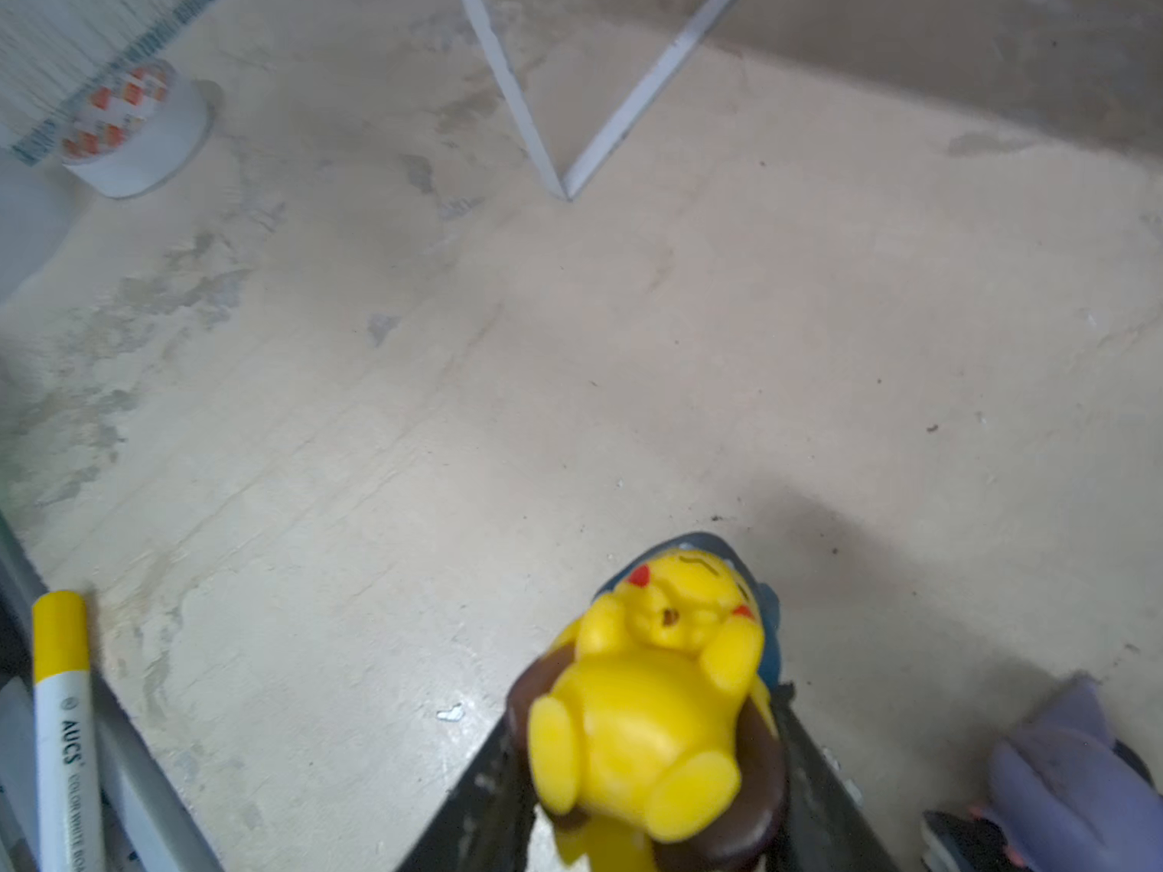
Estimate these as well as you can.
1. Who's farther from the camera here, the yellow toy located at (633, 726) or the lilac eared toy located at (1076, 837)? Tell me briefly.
Looks like the lilac eared toy.
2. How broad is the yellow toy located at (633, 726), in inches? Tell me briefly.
Just about 1.0 inches.
